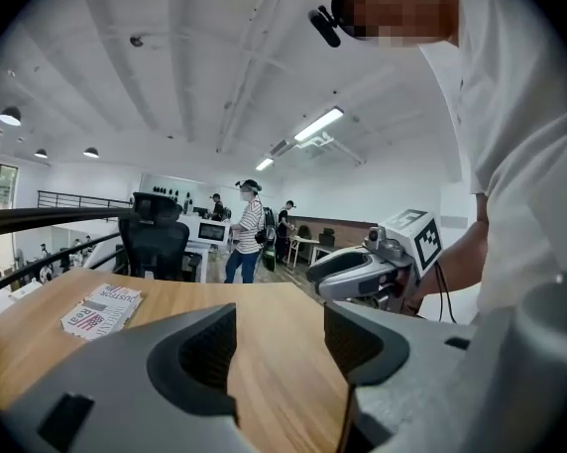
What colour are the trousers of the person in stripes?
Blue
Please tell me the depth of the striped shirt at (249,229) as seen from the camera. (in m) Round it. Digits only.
1.7
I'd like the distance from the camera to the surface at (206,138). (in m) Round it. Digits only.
4.2
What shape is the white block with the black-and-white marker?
It is shaped like a cube.
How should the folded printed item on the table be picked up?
Gently, by one edge
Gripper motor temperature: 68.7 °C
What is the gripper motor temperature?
68.7 °C
